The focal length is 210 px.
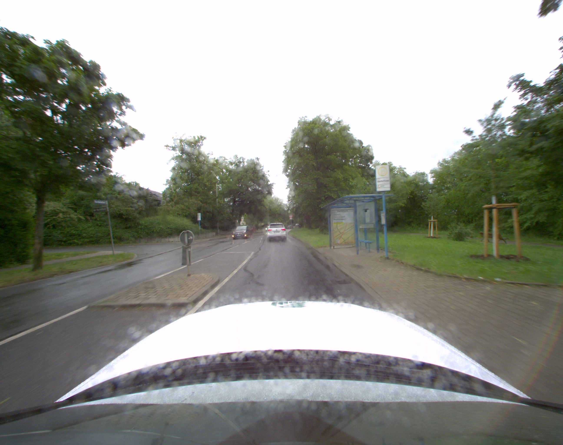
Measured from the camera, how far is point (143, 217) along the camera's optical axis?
77.7 ft

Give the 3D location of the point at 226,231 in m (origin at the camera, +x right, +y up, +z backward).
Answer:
(-10.82, -1.88, -38.61)

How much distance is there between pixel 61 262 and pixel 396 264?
13.3m

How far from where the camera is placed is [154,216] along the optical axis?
22107mm

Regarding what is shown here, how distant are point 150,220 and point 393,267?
2291 centimetres

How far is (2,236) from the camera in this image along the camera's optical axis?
8192 millimetres

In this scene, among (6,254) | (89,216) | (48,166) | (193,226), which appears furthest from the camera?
(193,226)

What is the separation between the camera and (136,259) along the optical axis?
10.5m

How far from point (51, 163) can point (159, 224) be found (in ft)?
53.4

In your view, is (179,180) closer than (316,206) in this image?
No

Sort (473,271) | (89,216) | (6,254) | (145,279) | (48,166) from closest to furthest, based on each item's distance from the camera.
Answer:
1. (473,271)
2. (145,279)
3. (48,166)
4. (6,254)
5. (89,216)

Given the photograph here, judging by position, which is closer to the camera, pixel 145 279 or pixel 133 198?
pixel 145 279

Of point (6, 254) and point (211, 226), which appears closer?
point (6, 254)

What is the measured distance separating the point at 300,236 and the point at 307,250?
30.0ft

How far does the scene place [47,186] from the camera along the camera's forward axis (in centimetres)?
721

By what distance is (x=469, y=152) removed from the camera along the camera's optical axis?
6.77 metres

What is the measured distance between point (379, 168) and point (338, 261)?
3.53 metres

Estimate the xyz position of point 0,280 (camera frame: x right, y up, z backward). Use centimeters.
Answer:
(-791, -162, -585)

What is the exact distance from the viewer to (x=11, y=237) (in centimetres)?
840

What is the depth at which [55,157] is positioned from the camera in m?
6.82

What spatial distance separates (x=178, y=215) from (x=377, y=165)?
24.4 m

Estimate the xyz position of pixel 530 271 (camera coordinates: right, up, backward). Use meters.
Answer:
(5.44, -1.10, -4.68)

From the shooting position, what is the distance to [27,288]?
5.50m
